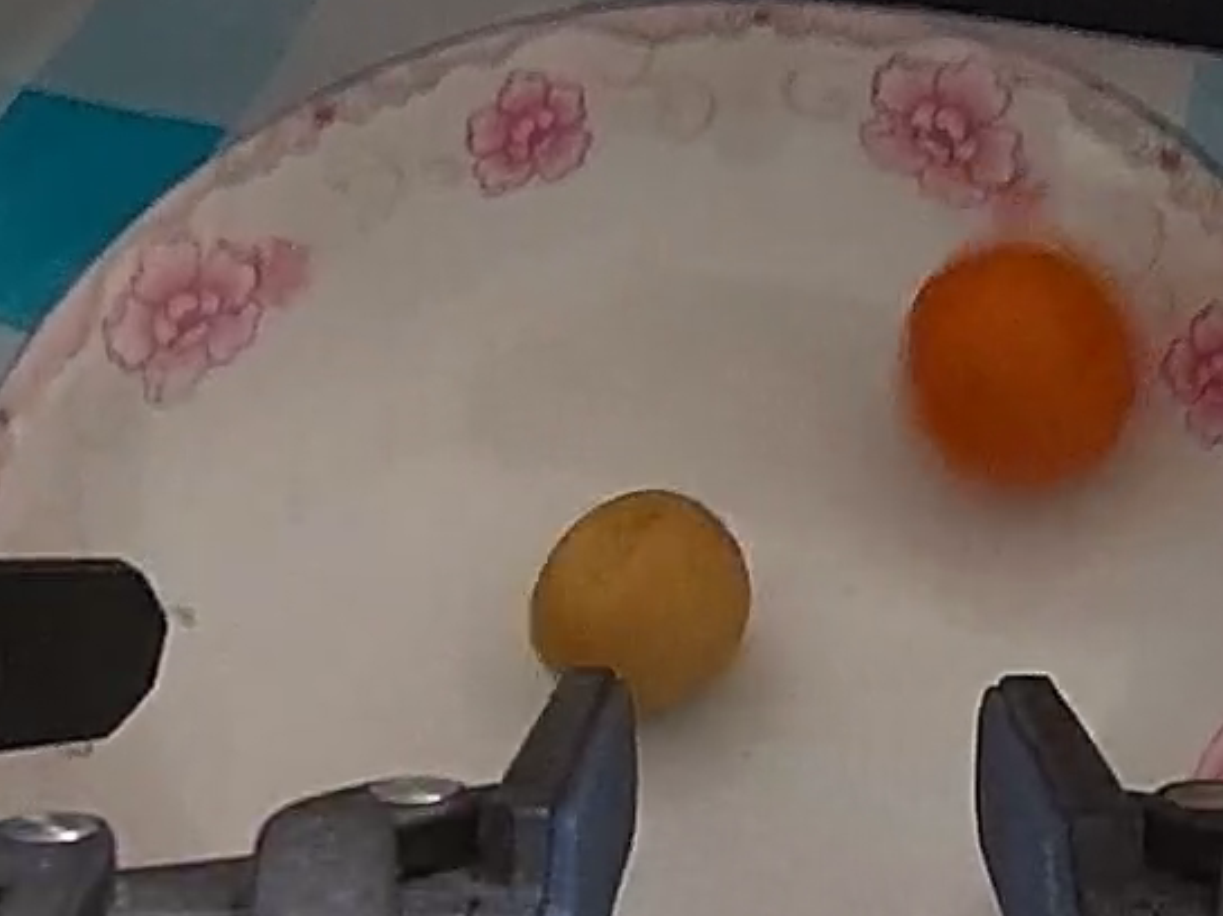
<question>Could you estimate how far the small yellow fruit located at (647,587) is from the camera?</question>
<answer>Looks like 198mm.</answer>
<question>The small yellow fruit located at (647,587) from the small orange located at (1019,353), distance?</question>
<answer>Estimated: 55mm.</answer>
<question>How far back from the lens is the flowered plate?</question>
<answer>I'd say 255mm.</answer>
